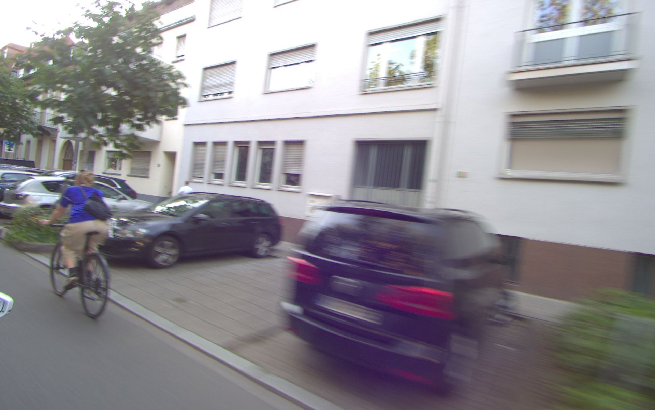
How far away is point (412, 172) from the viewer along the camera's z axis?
15326 millimetres

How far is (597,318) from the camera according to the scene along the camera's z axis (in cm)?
351

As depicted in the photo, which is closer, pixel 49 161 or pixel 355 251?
pixel 355 251

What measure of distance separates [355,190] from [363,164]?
122cm

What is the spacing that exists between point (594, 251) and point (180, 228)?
8.44 m

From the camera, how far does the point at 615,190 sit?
6869mm

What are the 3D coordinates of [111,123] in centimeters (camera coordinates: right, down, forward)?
(-597, -238, 922)

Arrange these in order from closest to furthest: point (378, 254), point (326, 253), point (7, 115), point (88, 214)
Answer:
point (378, 254) < point (326, 253) < point (88, 214) < point (7, 115)

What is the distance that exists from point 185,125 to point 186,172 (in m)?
2.09

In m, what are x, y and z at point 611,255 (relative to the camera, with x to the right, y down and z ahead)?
(5.72, 0.80, 6.81)

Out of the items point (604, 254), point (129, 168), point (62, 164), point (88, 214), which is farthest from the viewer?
point (62, 164)

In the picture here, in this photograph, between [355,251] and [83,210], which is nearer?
[355,251]

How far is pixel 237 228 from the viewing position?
790 centimetres

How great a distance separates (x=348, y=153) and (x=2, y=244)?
8.66 m

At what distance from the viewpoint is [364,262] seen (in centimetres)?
323

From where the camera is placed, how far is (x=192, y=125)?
1526cm

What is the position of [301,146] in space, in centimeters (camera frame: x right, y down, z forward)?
(-96, -230, 1182)

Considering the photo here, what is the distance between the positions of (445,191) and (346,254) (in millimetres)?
6133

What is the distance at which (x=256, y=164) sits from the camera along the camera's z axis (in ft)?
42.5

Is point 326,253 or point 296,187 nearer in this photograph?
point 326,253

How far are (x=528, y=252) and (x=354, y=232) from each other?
5701 mm

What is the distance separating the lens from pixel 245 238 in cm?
812

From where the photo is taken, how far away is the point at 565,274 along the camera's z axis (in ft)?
23.7
